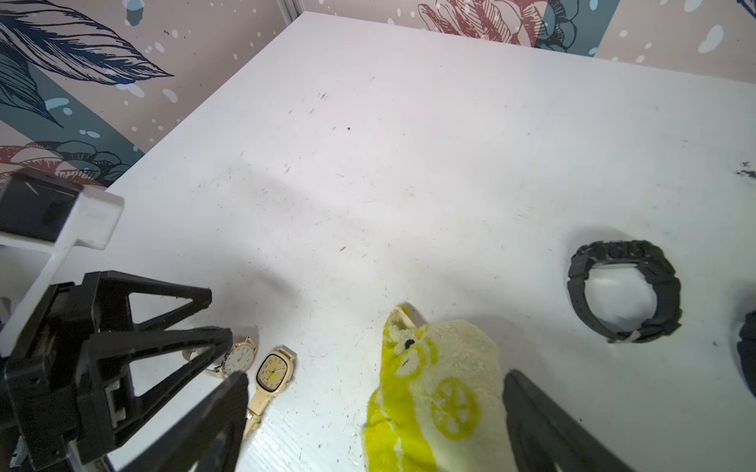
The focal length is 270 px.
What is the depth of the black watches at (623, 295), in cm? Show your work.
Actual span ≈ 7.7 cm
Opposite edges: (623, 241), (624, 341)
Span in the image = √((624 - 623)² + (341 - 241)²) = 100 px
Distance from the camera = focal length · actual span / span in the image = 270 · 7.7 / 100 = 20.8 cm
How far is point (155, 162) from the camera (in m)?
0.46
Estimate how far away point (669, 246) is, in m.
0.26
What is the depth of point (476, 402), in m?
0.16
